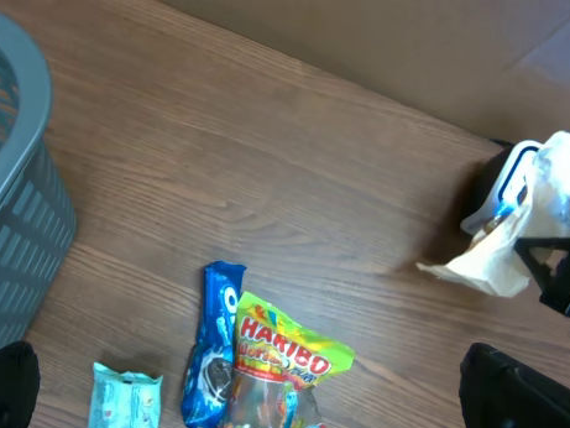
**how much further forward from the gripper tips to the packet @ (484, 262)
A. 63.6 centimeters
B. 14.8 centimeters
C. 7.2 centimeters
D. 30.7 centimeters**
D

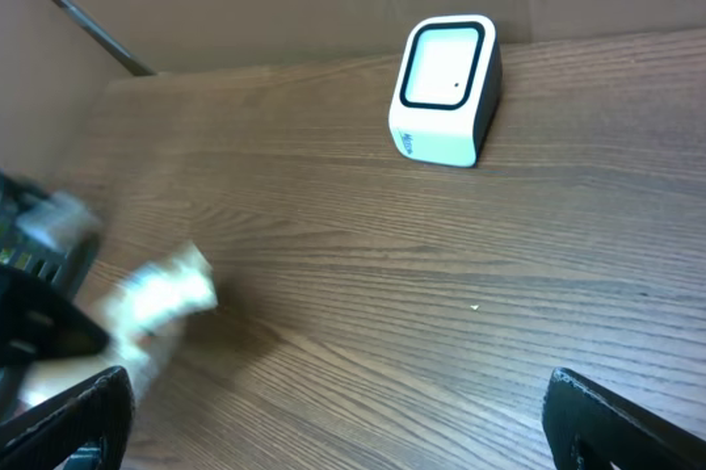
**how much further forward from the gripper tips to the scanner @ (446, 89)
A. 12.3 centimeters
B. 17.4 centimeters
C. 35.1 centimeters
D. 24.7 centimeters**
C

